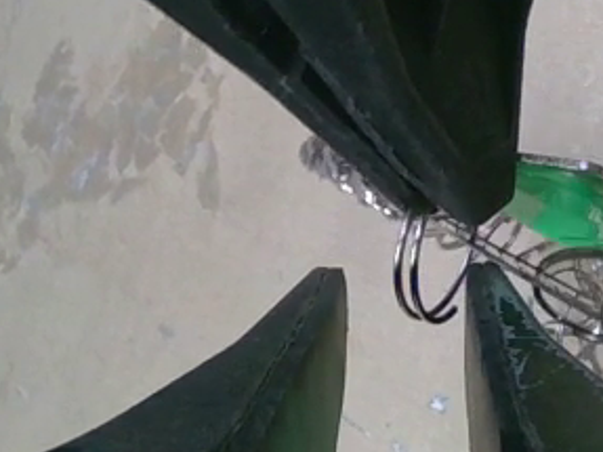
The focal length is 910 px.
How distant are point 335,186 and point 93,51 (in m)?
0.193

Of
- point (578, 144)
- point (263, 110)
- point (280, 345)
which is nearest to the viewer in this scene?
point (280, 345)

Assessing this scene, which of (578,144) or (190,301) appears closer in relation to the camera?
(578,144)

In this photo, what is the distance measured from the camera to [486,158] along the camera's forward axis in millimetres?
121

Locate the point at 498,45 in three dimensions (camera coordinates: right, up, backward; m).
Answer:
(0.027, 0.025, -0.121)

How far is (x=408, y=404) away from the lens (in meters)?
0.308

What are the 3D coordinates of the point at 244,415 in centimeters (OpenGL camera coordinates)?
(-0.5, -1.7, -8.8)

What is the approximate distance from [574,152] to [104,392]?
0.751 feet

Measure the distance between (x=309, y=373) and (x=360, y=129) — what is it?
0.099ft

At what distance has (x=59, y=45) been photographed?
504mm

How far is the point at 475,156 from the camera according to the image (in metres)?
0.119

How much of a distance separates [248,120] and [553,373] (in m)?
0.309

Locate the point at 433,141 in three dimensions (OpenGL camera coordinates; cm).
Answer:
(1.7, 1.0, -11.0)

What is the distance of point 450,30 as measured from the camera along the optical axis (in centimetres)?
10.8

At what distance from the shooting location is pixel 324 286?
131mm

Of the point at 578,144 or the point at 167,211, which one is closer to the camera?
the point at 578,144

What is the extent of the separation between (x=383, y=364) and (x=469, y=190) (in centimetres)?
20.4

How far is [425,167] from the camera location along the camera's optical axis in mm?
116

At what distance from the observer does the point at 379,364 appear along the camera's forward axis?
32.0cm

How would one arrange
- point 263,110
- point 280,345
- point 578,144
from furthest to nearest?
point 263,110 → point 578,144 → point 280,345

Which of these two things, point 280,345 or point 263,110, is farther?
point 263,110

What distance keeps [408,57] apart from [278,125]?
0.927 ft

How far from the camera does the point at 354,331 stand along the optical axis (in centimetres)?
33.0
